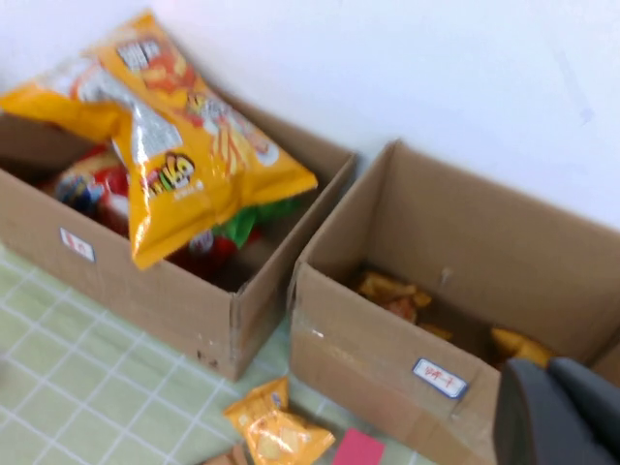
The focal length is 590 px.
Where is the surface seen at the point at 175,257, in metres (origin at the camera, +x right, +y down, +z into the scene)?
(-0.131, 0.012, 0.581)

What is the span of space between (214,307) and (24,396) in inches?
8.61

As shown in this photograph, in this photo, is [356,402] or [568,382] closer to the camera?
[568,382]

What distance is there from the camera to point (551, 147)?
19.50 inches

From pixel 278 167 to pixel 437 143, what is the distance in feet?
0.490

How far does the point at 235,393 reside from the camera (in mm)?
583

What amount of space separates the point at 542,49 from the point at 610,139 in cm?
9.2

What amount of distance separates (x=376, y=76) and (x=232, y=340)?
268 millimetres

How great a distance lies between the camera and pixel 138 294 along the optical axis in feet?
1.770

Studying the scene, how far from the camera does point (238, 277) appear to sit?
65.6cm

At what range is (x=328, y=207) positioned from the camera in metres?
0.573

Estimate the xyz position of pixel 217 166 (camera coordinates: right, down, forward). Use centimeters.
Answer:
(-7.8, -6.8, 50.3)

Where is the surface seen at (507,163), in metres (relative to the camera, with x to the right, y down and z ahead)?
(0.178, -0.074, 0.527)

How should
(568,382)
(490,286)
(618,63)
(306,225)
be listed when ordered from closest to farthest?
(568,382) → (618,63) → (306,225) → (490,286)

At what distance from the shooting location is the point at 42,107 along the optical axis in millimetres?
514

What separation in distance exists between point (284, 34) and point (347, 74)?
69mm

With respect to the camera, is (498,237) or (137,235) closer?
(137,235)

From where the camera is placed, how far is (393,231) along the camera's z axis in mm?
627

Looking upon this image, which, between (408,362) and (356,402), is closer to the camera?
(408,362)

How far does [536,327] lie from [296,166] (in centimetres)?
30.4

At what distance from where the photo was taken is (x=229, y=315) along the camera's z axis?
0.485 m

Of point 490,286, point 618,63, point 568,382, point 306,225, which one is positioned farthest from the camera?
point 490,286

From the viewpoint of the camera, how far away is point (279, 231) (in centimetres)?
69.8
